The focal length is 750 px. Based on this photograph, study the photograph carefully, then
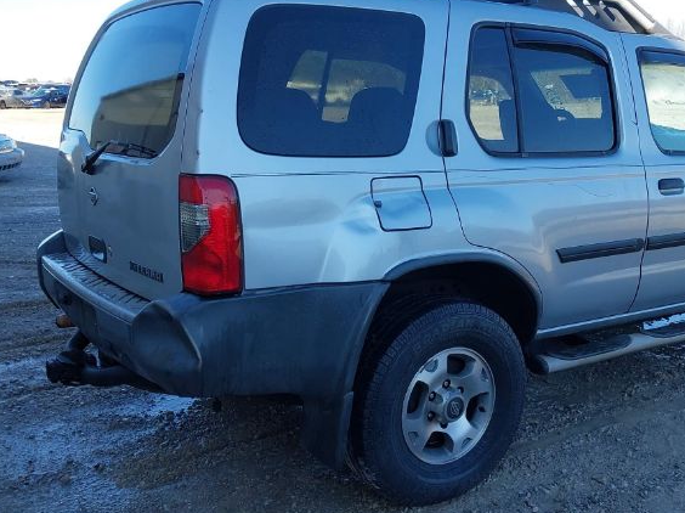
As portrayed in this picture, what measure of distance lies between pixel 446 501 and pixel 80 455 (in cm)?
180

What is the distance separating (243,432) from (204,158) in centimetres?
181

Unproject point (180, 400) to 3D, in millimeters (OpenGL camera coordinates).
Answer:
(-925, -828, -4392)

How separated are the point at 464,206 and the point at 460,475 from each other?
1183 millimetres

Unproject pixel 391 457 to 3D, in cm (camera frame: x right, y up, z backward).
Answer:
(20, -82, -302)

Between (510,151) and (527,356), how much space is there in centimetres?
102

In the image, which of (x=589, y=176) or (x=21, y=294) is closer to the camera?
(x=589, y=176)

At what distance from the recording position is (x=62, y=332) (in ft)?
18.2

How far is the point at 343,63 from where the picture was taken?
298 cm

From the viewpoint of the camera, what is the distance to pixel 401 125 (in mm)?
3019

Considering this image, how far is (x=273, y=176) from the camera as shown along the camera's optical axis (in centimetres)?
271

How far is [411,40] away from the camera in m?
3.10

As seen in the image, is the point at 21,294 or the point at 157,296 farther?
the point at 21,294

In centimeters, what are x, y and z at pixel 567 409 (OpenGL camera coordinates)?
(128, -87, -416)

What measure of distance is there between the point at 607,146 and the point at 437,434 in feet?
5.40

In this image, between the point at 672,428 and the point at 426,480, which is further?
the point at 672,428

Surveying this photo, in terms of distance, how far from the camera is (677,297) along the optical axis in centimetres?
401

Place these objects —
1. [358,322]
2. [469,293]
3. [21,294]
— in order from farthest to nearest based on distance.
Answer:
[21,294]
[469,293]
[358,322]

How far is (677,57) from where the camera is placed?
13.1 feet

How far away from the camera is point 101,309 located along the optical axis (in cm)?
315

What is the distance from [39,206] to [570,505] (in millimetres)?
10104

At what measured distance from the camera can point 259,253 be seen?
2.70 m

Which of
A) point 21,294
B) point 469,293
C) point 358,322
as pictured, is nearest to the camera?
point 358,322
